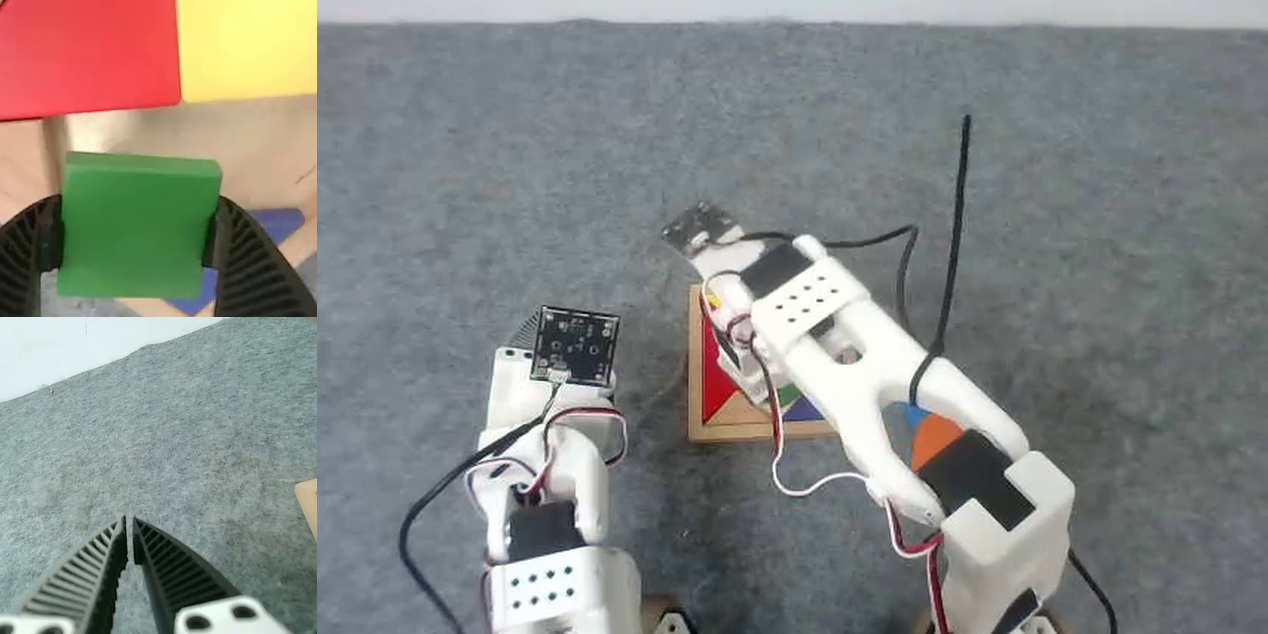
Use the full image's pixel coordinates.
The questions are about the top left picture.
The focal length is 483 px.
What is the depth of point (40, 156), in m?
0.143
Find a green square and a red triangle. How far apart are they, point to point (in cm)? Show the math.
Green square: pixel (134, 202), depth ≈ 11.5 cm
Red triangle: pixel (82, 30), depth ≈ 12.8 cm
Difference across the image ≈ 4.6 cm
Depth difference = 12.8 − 11.5 = 1.3 cm
Distance = √(difference across the image² + depth difference²) = √(4.6² + 1.3²) = 4.8 cm
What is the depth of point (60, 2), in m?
0.126
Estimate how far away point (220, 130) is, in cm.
14.2
